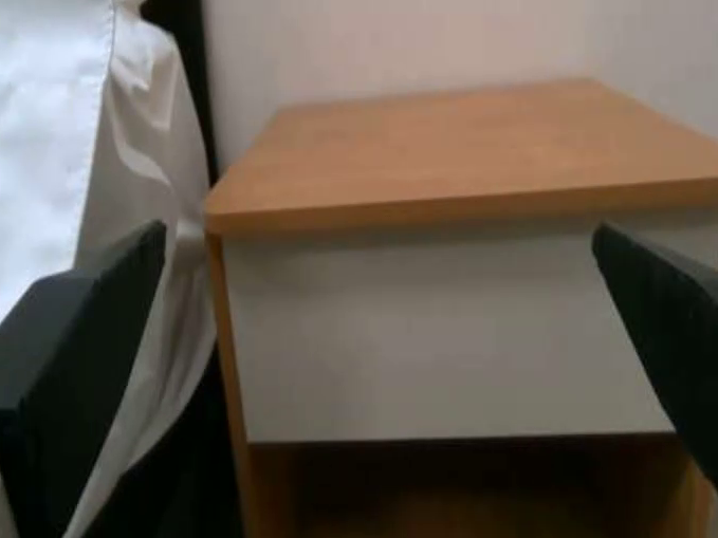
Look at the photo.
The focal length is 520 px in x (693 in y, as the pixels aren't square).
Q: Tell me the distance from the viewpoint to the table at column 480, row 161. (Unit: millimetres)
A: 398 mm
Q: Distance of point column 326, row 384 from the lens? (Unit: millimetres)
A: 409 mm
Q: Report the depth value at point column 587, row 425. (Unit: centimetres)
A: 40.9 cm
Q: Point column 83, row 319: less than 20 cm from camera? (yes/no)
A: yes
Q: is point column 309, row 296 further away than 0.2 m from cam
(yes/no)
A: yes
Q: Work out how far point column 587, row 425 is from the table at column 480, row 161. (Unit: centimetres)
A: 17.3 cm
